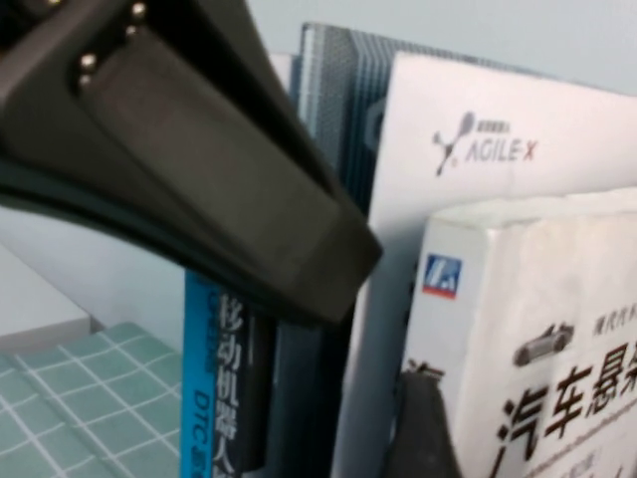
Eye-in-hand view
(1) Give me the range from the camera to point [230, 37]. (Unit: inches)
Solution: About 3.2 in
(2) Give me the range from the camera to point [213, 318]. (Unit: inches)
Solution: About 6.2 in
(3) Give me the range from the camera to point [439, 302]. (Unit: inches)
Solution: About 4.2 in
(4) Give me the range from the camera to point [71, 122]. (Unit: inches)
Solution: About 2.8 in
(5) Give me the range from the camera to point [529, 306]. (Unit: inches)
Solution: About 4.5 in
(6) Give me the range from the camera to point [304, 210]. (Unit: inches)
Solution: About 3.9 in
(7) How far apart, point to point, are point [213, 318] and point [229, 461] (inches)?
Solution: About 1.4 in
